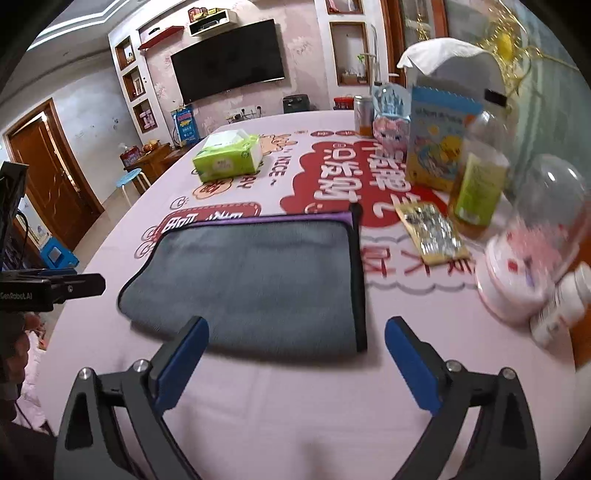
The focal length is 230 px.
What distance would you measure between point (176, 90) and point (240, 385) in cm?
268.8

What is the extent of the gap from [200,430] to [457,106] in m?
0.50

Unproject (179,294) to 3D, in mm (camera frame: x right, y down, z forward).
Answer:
(-139, 48, 238)

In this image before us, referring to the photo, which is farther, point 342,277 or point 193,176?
point 193,176

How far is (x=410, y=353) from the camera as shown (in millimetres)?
80

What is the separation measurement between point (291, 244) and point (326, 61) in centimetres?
194.3

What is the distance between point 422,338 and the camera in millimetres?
183

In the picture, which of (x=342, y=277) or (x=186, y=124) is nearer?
(x=342, y=277)

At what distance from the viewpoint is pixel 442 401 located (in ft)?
0.17

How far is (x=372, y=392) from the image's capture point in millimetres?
159

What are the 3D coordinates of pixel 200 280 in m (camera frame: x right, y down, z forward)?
(-0.117, 0.031, 0.254)

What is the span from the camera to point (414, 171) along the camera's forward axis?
33.2cm

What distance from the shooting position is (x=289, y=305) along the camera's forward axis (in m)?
0.21

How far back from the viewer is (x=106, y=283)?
298mm

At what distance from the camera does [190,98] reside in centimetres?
173.2

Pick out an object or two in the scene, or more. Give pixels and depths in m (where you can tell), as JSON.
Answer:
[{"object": "pink tub", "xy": [509, 280]}, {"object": "amber bottle", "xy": [476, 177], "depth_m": 0.194}, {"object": "blue duck carton", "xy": [439, 144], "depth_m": 0.273}, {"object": "foil blister pack", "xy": [430, 233], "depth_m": 0.257}]

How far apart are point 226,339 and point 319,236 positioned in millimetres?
160

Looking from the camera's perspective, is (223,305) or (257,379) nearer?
(257,379)
